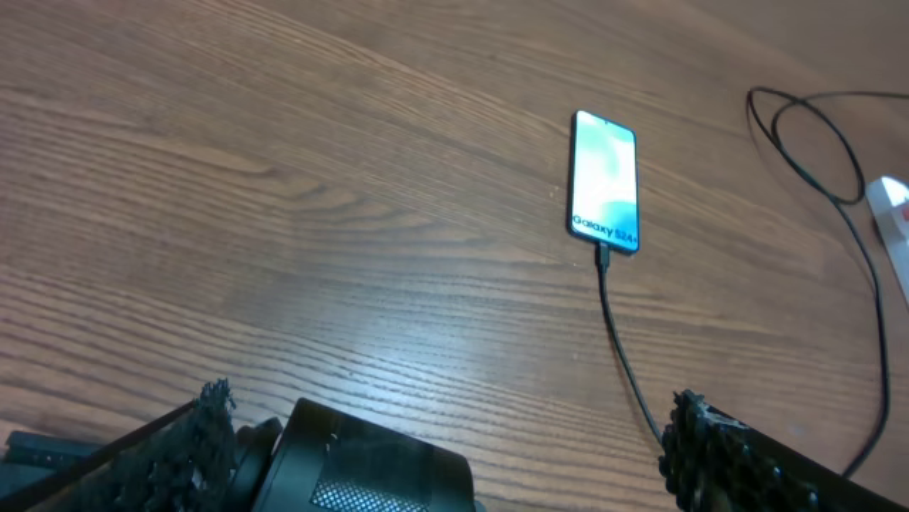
How much space is there between your fingertips and the phone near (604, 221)? Reply in plain English.
Answer:
Roughly 0.375 metres.
